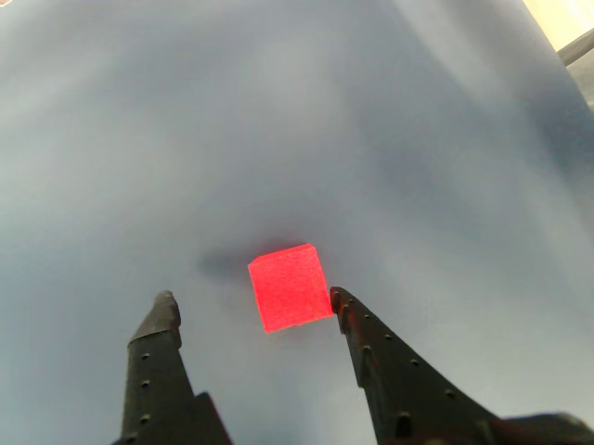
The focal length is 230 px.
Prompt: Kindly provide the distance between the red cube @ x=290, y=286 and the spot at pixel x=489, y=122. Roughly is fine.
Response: About 20 centimetres

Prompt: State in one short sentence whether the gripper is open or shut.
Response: The gripper is open.

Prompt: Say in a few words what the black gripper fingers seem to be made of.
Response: Black plastic or metal

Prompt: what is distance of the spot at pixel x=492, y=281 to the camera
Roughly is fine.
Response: About 17 centimetres

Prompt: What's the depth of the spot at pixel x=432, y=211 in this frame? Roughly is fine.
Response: About 17 centimetres

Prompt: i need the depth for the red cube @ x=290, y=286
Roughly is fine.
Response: About 12 centimetres

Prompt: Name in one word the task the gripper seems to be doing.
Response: Grasping

